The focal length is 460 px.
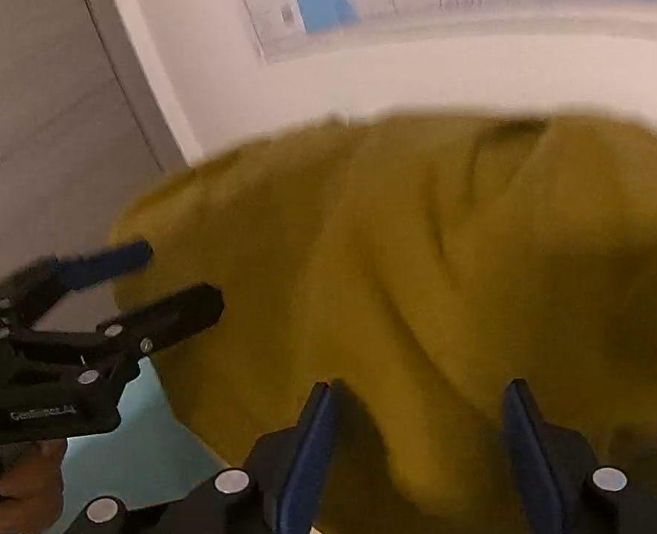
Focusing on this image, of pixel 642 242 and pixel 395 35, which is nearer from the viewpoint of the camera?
pixel 642 242

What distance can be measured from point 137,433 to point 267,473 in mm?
262

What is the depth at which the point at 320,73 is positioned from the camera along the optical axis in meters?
0.471

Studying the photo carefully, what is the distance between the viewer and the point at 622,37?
0.603 feet

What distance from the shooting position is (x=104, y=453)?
29.4cm

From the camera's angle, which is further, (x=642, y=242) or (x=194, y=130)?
(x=194, y=130)

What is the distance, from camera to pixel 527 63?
0.816 ft

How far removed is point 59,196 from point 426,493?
4.069ft

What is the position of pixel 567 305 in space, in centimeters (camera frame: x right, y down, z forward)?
(6.0, 1.0, 10.5)

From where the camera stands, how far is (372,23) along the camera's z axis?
35.7cm

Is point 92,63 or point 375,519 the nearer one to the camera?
point 375,519

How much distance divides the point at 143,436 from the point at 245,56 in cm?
52.7

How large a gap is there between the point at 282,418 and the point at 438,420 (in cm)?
5.4

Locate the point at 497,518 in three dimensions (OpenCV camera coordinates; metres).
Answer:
(0.036, 0.058, 0.087)

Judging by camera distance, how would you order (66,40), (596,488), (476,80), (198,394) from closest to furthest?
1. (596,488)
2. (198,394)
3. (476,80)
4. (66,40)

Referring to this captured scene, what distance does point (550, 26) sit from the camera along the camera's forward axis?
0.721ft

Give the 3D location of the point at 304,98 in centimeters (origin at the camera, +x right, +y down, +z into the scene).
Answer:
(-3.5, -20.5, 53.4)

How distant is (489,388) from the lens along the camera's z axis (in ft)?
0.339

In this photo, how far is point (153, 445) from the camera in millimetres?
277

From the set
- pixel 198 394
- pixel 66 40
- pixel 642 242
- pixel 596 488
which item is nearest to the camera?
pixel 596 488

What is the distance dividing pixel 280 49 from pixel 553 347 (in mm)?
515

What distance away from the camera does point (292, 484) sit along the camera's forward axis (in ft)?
0.248

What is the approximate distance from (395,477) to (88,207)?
123.2 cm
